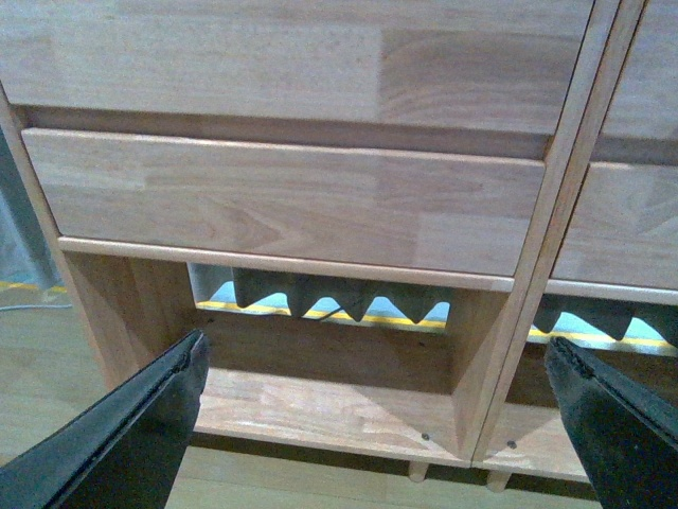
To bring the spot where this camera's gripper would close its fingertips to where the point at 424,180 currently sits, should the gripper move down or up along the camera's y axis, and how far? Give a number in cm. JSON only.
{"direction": "up", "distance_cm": 10.0}

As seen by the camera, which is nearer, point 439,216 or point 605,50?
point 605,50

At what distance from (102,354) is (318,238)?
1.324 feet

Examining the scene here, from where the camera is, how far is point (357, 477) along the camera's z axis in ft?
2.503

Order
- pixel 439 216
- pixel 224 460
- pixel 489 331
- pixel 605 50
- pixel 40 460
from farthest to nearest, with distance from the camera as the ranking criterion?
pixel 224 460, pixel 489 331, pixel 439 216, pixel 605 50, pixel 40 460

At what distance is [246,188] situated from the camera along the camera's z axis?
44.8 centimetres

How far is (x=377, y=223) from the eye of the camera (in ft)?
1.477

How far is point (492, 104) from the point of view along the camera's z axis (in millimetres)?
374

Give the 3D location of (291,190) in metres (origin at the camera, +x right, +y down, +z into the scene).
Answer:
(-0.049, -0.073, 0.442)

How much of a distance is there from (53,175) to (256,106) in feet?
0.857

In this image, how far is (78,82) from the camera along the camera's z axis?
1.362ft

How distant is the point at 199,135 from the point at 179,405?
391mm

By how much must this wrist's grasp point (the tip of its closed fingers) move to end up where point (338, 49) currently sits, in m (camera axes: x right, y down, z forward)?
(-0.009, -0.204, 0.262)

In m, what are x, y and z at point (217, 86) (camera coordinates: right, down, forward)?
(-0.114, -0.165, 0.398)

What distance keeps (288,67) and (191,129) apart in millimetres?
121

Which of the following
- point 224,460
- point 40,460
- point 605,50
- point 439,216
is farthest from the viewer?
point 224,460

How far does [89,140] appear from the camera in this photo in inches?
17.47

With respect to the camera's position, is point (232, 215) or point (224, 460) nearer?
point (232, 215)

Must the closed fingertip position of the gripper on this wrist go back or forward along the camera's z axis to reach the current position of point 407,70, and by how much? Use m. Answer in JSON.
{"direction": "forward", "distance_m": 0.264}

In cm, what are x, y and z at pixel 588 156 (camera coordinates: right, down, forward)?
(22.9, -9.5, 38.5)

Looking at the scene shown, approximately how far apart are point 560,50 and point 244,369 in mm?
723

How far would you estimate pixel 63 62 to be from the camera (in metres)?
0.403

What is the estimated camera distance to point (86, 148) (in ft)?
1.480

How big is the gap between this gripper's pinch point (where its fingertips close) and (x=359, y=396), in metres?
0.722

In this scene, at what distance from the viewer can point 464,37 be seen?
1.139 feet

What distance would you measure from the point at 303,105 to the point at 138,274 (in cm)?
44.8

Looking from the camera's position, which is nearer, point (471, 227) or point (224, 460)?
point (471, 227)
